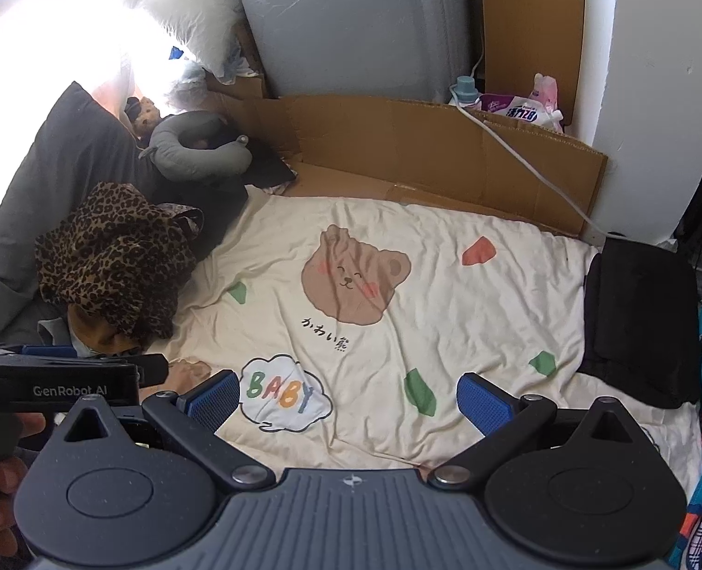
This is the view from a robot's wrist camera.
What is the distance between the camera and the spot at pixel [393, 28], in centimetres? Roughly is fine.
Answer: 53 cm, roughly.
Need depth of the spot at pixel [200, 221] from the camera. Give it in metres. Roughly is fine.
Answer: Close to 0.69 m.
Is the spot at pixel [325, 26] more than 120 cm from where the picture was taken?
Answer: Nope.
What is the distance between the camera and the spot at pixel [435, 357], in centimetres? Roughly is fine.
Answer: Roughly 52 cm.
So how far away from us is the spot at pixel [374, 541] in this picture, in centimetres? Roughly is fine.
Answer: Looks like 4 cm.
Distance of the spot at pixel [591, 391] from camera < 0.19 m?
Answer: Nope.
